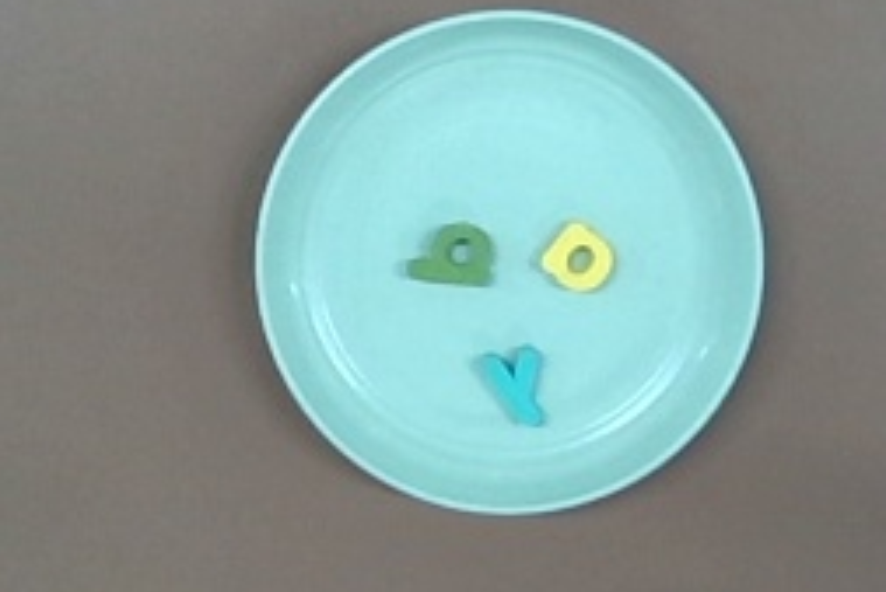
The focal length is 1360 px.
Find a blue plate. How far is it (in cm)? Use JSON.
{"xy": [537, 390], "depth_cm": 55.7}
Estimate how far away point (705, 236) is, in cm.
53.8
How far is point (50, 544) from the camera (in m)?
0.582
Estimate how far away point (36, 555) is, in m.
0.583
